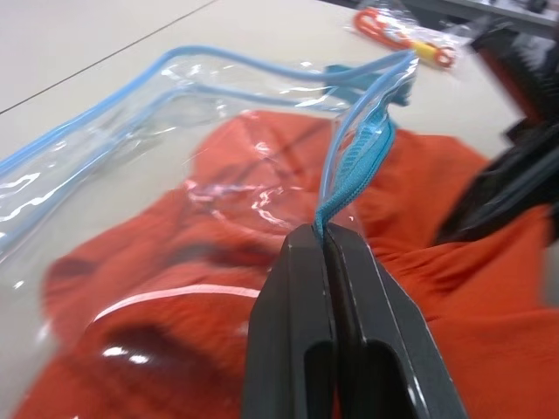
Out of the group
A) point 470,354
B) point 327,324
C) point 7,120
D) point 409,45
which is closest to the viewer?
point 327,324

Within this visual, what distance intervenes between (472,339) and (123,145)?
7.78 inches

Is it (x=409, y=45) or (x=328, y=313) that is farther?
(x=409, y=45)

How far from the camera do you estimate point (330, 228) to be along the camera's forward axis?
85mm

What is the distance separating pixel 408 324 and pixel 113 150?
0.636 ft

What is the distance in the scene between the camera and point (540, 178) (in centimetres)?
13.0

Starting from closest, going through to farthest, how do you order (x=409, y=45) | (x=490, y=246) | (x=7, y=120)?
(x=490, y=246), (x=7, y=120), (x=409, y=45)

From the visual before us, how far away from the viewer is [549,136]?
13.0 centimetres

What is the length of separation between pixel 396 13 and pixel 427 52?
13.0cm

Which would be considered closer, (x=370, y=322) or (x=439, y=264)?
(x=370, y=322)

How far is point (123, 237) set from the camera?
0.141m

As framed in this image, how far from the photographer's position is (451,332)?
0.315 feet

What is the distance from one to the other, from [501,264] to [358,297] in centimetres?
7.8

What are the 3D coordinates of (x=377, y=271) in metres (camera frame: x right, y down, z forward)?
(0.020, 0.012, 0.070)

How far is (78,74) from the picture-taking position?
26.9cm

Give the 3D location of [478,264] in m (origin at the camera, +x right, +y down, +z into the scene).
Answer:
(0.069, 0.018, 0.118)

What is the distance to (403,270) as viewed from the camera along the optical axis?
0.133 meters

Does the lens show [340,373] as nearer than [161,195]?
Yes

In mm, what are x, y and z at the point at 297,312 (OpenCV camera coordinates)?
(3, 18, 61)

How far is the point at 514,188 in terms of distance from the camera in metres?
0.132

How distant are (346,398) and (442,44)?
52.5cm

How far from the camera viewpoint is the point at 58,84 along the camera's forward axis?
255 millimetres

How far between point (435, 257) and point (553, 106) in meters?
0.074
